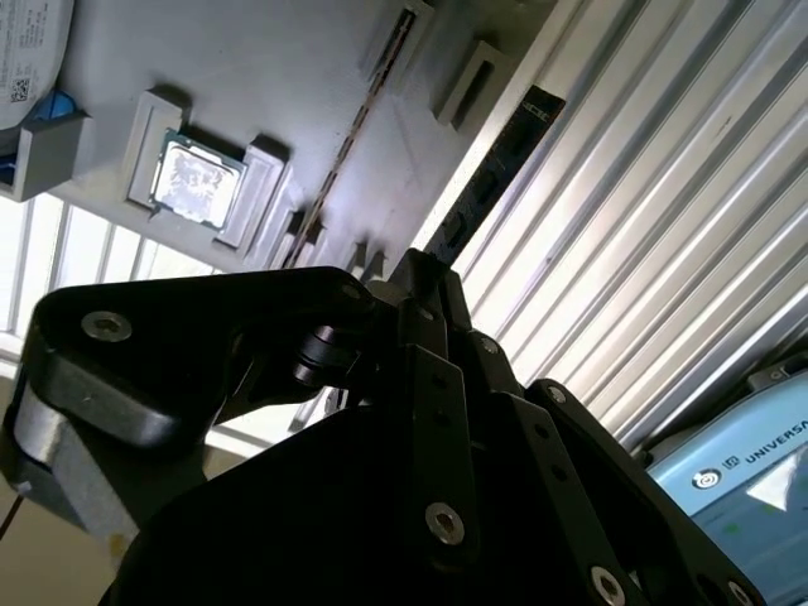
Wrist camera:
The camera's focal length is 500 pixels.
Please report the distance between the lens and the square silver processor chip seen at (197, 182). 8.9 in
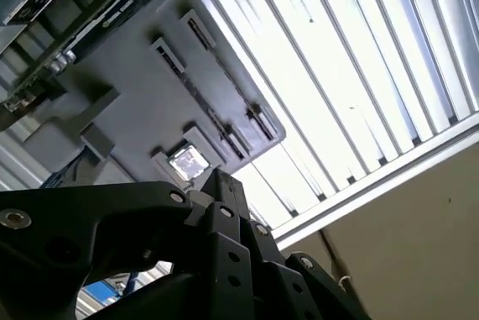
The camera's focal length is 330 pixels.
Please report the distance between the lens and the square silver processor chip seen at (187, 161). 14.3 in
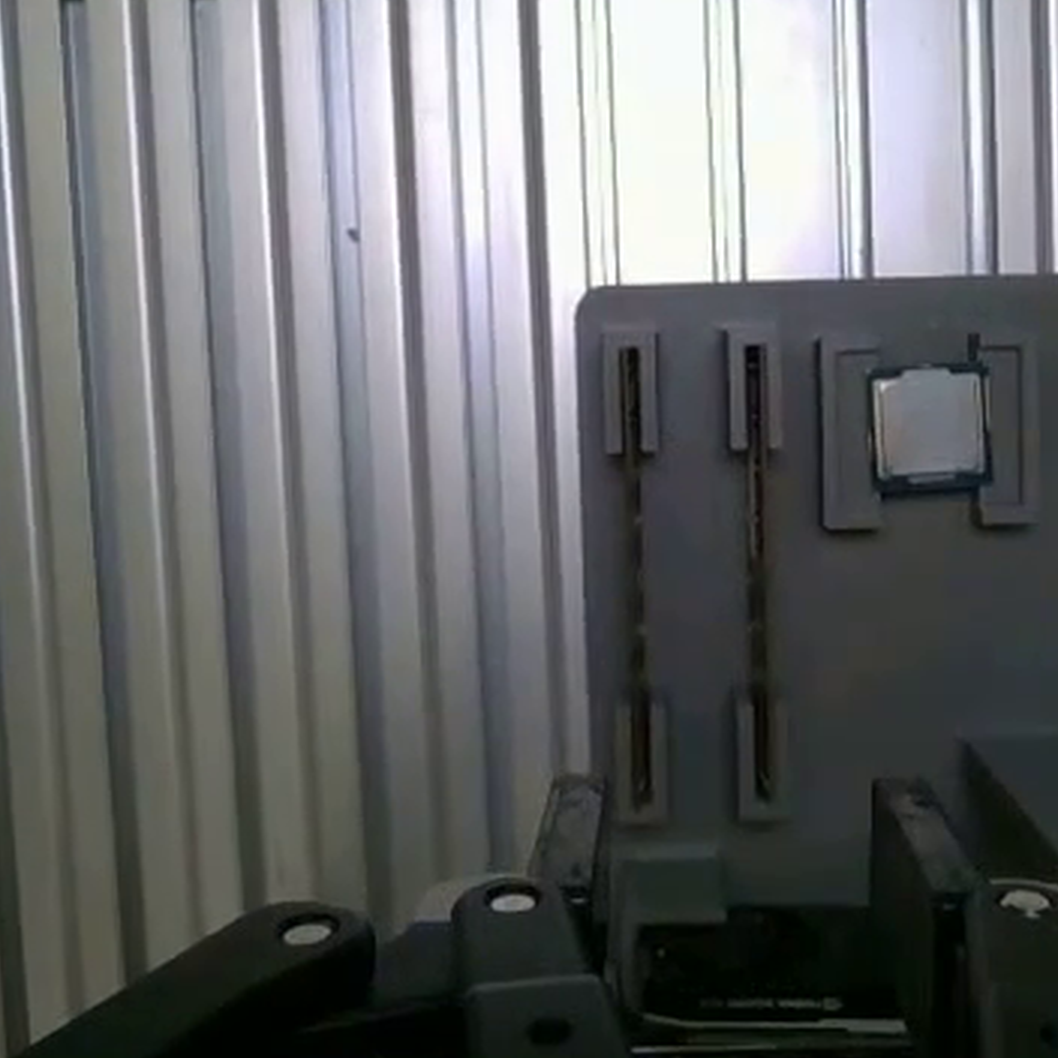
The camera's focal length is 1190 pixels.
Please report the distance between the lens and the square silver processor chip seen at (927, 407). 13.9 in
